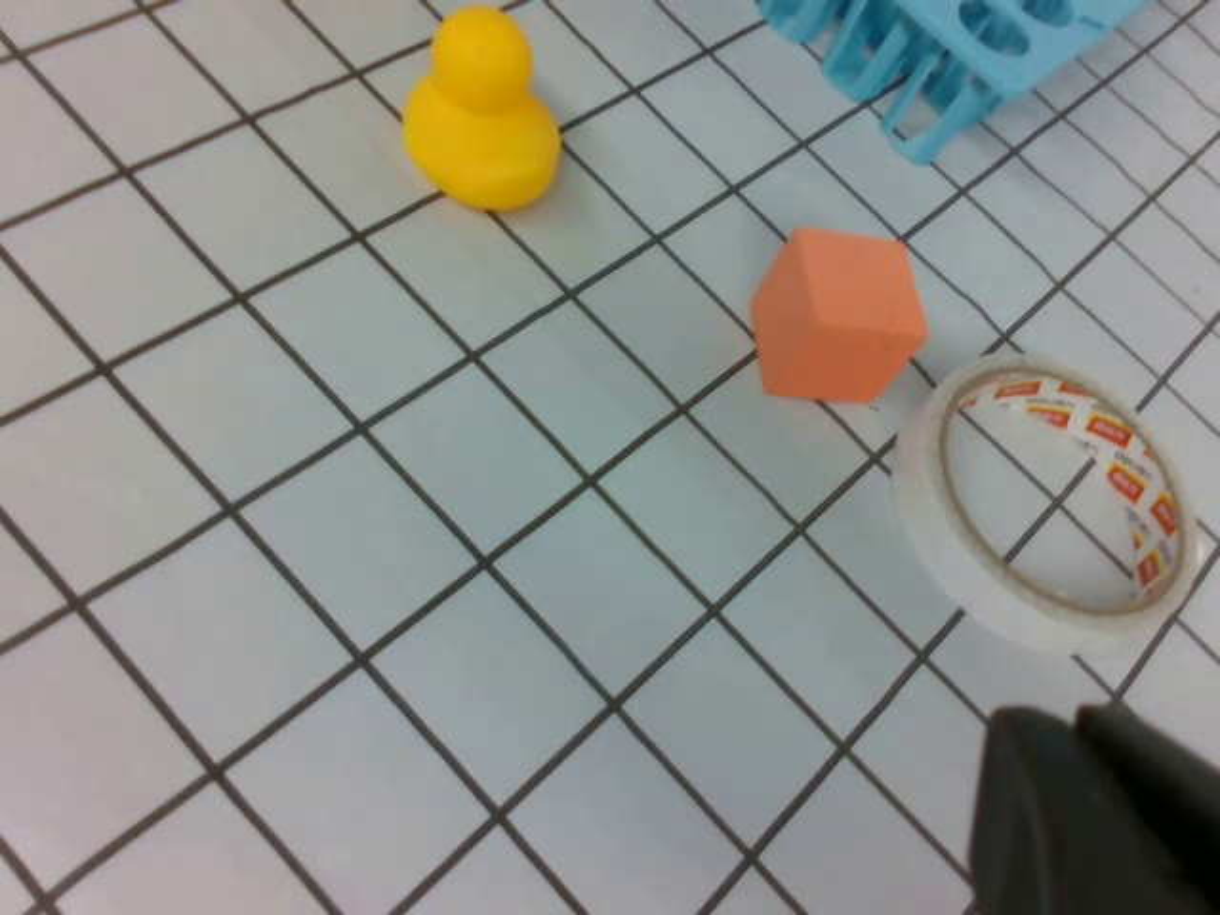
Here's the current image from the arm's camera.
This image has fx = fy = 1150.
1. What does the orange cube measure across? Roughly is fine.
approx. 2 inches
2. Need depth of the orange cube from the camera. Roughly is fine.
approx. 13 inches
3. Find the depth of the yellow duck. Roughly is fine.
approx. 13 inches
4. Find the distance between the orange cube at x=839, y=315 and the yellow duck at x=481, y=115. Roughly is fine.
approx. 5 inches
